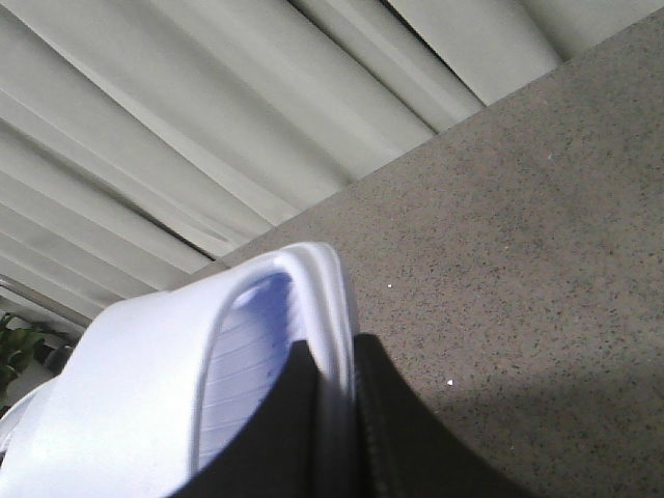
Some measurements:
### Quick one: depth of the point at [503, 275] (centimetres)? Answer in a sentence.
In camera coordinates, the point at [503, 275] has a depth of 44 centimetres.

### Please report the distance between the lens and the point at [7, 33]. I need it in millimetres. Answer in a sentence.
Relative to the camera, the point at [7, 33] sits at a depth of 689 millimetres.

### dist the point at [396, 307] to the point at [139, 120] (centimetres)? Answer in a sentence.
From the point at [396, 307] to the point at [139, 120] it is 54 centimetres.

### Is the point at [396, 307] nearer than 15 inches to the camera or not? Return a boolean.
False

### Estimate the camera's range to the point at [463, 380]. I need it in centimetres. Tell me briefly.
The point at [463, 380] sits 41 centimetres from the camera.

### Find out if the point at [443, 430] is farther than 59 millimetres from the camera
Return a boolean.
True

